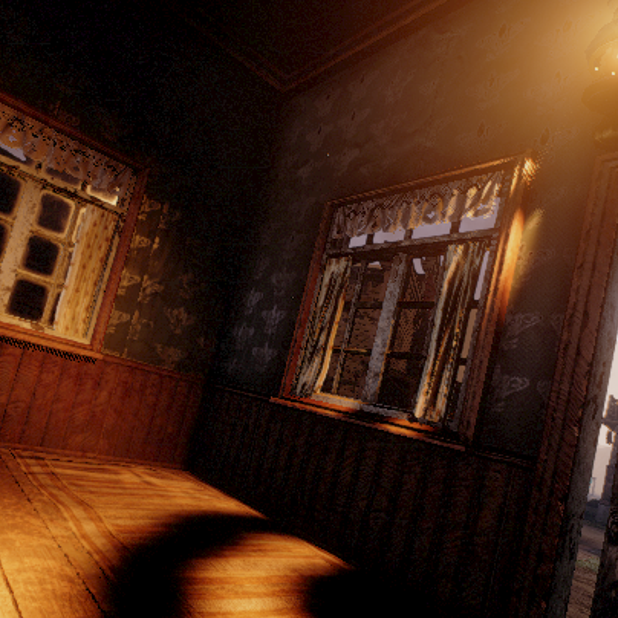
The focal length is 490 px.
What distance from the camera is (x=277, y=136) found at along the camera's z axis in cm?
502

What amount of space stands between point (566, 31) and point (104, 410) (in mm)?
3976

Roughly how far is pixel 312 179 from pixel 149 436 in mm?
2646

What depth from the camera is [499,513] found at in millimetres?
2329

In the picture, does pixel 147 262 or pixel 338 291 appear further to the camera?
pixel 147 262

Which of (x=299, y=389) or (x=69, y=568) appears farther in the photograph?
(x=299, y=389)

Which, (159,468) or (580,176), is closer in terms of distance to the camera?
(580,176)

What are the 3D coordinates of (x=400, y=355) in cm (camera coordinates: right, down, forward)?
(55, 30, 311)

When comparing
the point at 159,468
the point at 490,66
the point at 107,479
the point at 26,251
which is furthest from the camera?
the point at 26,251

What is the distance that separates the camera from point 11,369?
11.1ft

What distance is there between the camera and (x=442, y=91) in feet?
11.7

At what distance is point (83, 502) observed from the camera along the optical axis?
2495 millimetres

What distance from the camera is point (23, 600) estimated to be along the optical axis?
143 centimetres

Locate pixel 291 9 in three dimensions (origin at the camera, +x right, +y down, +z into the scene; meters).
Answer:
(-0.17, -2.42, 4.25)

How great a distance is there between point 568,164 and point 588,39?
72 cm

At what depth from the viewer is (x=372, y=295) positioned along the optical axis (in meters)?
18.8

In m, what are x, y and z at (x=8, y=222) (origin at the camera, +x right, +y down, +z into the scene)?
(-2.21, -0.63, 3.46)

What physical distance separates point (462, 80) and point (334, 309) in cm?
170

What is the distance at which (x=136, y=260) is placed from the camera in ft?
13.4

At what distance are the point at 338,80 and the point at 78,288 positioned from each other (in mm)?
2859

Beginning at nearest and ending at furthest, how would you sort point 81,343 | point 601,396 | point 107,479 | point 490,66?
1. point 601,396
2. point 107,479
3. point 490,66
4. point 81,343

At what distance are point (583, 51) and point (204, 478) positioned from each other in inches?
153

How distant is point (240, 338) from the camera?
174 inches
